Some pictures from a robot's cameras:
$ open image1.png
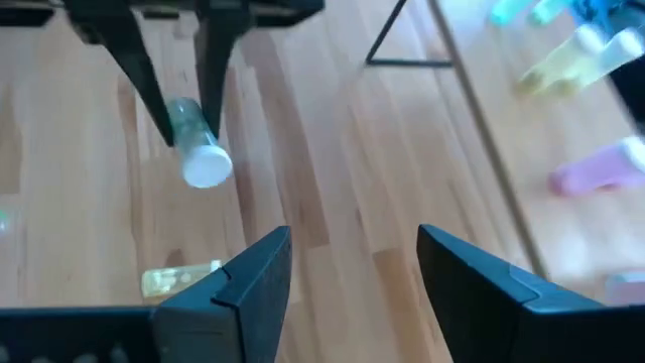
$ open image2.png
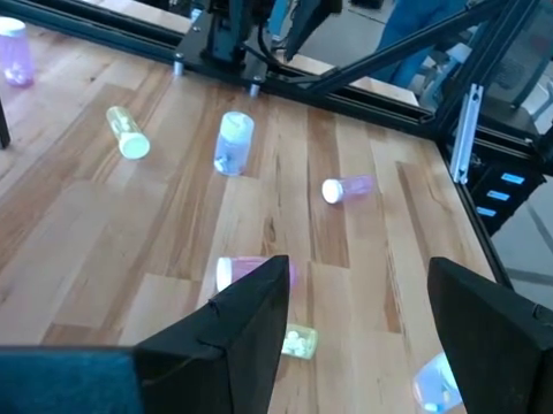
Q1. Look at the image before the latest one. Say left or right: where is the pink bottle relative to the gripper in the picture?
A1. Right

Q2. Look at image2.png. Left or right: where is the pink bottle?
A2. Left

